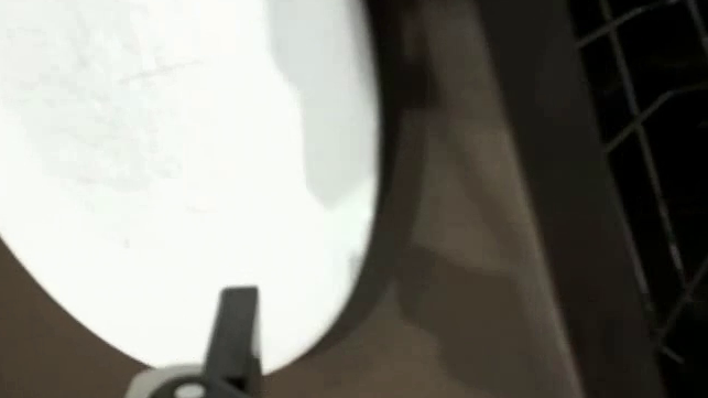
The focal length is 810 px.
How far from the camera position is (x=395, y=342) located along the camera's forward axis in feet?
0.705

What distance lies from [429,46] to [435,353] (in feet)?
0.261

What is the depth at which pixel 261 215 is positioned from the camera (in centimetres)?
21.5

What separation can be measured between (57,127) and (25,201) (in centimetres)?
4.0

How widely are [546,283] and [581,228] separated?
0.061 feet

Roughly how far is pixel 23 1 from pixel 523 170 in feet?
0.540

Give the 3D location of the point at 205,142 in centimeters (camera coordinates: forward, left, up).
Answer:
(22.1, 4.1, 1.5)

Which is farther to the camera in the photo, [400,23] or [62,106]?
[62,106]

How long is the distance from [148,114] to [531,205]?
115 millimetres

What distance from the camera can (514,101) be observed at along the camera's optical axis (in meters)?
0.176

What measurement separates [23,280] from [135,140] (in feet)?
0.463

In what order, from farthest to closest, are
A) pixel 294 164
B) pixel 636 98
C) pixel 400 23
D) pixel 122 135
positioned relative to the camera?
pixel 636 98 > pixel 122 135 > pixel 294 164 > pixel 400 23

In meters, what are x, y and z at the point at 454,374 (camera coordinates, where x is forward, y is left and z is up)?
(0.207, -0.026, -0.045)

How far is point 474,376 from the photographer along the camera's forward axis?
0.203 m

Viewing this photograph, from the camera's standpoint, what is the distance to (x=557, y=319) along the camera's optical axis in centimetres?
18.4

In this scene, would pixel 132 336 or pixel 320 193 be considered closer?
pixel 320 193

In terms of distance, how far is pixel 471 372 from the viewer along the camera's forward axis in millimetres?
203

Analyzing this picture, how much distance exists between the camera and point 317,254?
0.674 ft

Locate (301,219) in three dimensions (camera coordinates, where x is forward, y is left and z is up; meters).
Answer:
(0.206, 0.014, -0.005)

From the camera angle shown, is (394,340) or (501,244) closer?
(501,244)

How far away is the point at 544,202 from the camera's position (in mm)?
182

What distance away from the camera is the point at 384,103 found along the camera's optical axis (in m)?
0.188

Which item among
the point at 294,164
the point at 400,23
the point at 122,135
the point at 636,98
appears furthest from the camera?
the point at 636,98
